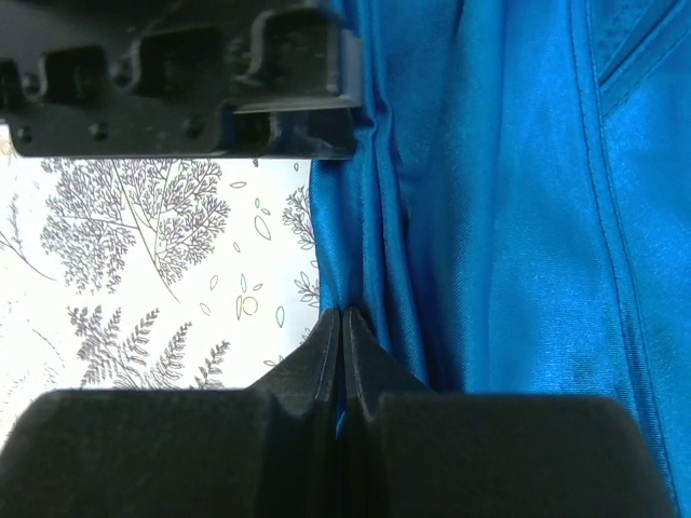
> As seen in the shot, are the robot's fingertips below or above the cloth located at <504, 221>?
below
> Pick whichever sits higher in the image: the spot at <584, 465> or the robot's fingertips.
the robot's fingertips
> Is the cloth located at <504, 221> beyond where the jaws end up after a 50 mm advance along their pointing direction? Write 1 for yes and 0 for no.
0
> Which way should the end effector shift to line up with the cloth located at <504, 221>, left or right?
right
